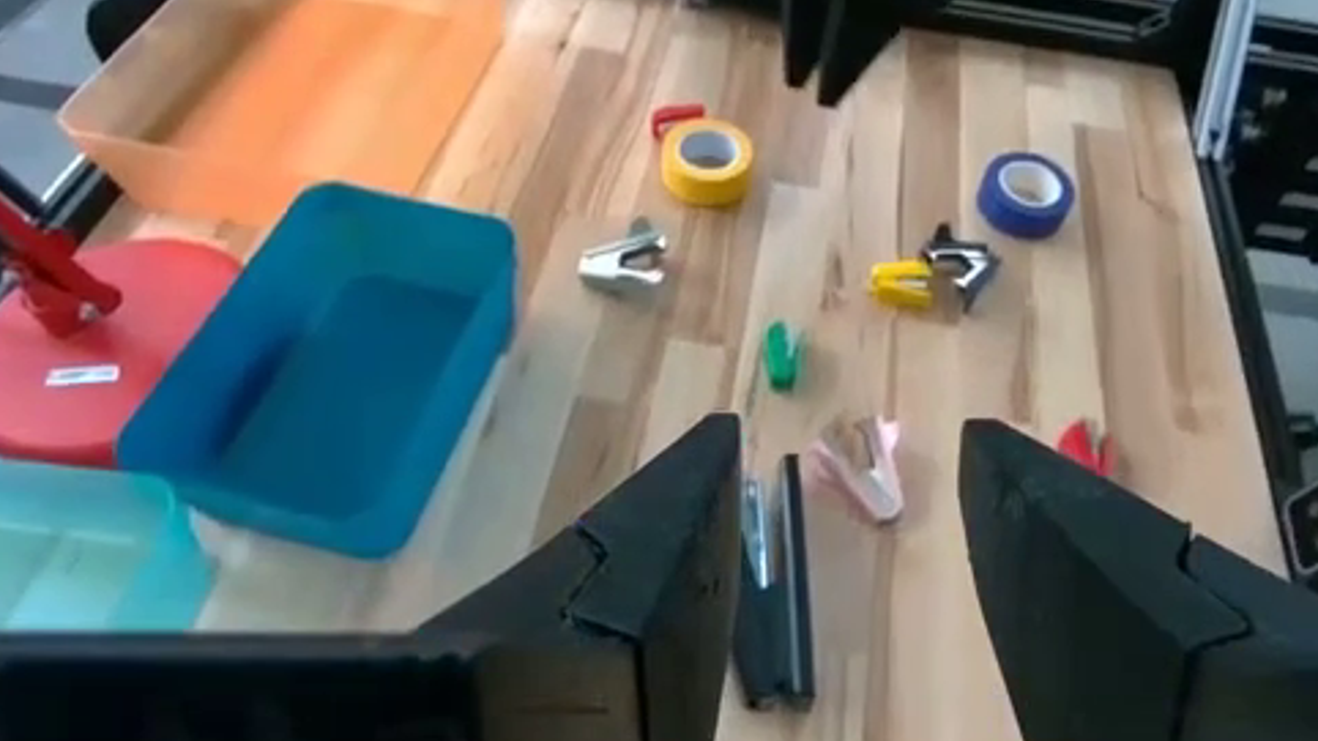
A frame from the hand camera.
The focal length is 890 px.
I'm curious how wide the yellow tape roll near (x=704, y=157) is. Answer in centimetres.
Roughly 6 cm
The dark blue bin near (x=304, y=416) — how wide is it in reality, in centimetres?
Roughly 14 cm
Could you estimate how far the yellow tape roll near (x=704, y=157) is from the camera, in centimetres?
Roughly 62 cm
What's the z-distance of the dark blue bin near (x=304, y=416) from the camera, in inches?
Roughly 19 in
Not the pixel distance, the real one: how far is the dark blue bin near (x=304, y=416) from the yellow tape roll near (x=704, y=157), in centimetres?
Roughly 30 cm
